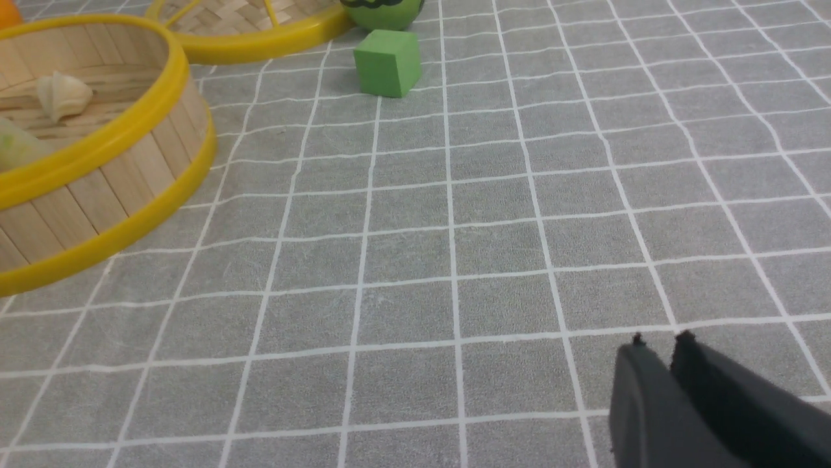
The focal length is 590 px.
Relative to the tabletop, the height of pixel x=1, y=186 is 65 mm.
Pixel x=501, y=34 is 0 mm above the tabletop.
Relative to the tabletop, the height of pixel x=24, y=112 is 27 mm.
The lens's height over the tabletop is 223 mm.
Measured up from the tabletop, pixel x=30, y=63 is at 44 mm.
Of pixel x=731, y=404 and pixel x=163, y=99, pixel x=163, y=99 is lower.
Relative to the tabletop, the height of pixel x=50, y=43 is 54 mm.
